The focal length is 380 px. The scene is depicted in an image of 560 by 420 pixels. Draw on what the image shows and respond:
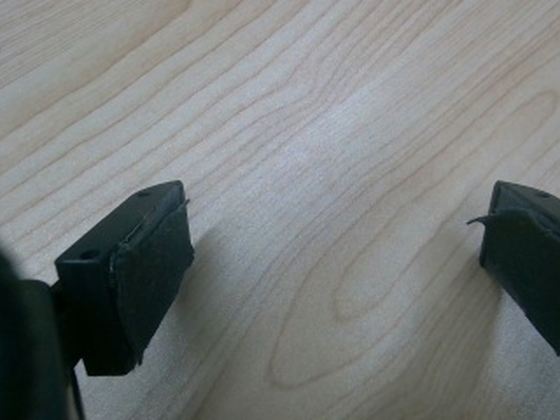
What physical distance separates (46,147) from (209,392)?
8.9 cm

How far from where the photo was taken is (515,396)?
0.083 m

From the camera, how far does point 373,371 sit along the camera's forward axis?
88 millimetres

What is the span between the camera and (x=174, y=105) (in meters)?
0.127

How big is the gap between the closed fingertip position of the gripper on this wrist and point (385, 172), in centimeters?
1.9

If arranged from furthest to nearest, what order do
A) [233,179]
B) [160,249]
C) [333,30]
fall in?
[333,30] → [233,179] → [160,249]

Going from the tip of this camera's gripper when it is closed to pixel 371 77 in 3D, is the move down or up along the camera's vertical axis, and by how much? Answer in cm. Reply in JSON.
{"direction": "up", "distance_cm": 4.7}

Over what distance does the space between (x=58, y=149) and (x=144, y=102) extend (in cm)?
3.0

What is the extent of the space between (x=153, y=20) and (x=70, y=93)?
4.2cm

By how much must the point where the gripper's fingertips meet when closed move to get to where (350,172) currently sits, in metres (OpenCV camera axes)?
(0.003, -0.013, 0.001)

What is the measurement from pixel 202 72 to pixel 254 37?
2.4cm

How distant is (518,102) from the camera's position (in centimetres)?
12.0

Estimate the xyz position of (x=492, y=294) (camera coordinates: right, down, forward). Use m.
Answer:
(0.055, 0.022, 0.094)

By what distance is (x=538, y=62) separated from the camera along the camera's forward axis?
5.00 inches

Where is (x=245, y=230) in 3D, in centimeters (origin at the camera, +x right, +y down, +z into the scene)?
(-0.9, 0.6, 10.6)

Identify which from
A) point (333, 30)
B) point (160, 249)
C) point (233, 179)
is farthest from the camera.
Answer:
point (333, 30)

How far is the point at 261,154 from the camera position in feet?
0.382

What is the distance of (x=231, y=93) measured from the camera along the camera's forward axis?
0.418 ft

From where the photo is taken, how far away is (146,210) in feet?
0.244

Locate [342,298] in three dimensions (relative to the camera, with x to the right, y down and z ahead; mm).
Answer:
(16, 23, 96)

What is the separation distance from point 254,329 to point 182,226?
0.031 metres

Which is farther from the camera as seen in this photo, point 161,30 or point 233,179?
point 161,30

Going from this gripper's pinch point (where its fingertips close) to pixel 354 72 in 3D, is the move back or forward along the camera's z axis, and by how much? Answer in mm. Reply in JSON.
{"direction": "forward", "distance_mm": 18}

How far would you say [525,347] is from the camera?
88 mm

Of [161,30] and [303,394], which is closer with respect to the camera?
[303,394]

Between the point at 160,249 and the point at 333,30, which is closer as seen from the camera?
the point at 160,249

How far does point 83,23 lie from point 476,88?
0.145 meters
